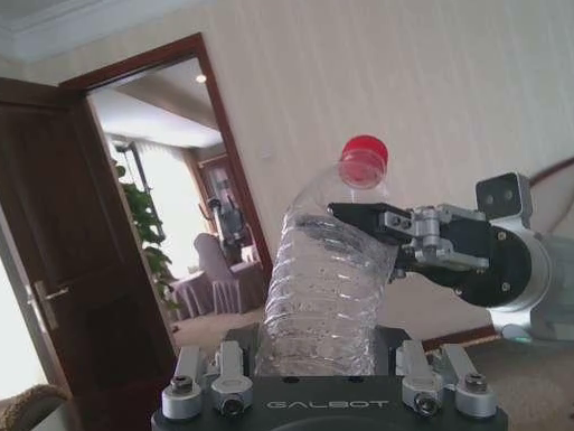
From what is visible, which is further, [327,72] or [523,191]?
[327,72]

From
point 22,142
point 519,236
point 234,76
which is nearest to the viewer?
point 519,236

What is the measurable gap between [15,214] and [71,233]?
0.315 meters

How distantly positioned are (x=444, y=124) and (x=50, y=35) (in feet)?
7.465

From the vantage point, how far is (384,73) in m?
2.392

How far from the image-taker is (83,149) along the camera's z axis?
8.322 feet

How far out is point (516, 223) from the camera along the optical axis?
37.8 centimetres

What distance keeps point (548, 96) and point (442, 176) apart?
660mm

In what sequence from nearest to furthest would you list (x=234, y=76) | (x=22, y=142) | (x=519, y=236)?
(x=519, y=236) < (x=22, y=142) < (x=234, y=76)

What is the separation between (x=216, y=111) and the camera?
2.543m

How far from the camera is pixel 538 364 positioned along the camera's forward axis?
194.5cm

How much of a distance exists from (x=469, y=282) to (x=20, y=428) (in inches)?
49.52

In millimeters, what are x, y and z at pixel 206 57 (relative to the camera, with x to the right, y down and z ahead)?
(-451, -882, 2511)

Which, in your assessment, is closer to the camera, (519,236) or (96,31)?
(519,236)

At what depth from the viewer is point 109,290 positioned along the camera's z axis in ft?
7.974

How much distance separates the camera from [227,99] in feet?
8.285

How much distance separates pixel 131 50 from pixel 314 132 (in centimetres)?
115.2

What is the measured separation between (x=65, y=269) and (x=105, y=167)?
74.3 centimetres

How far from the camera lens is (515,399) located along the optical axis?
175.1cm

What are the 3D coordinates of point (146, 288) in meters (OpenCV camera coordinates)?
(-0.883, 0.456, 2.747)

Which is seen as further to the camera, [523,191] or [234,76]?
[234,76]

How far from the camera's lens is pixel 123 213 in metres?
2.739

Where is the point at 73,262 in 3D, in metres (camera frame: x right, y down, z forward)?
(-1.093, 0.241, 2.246)
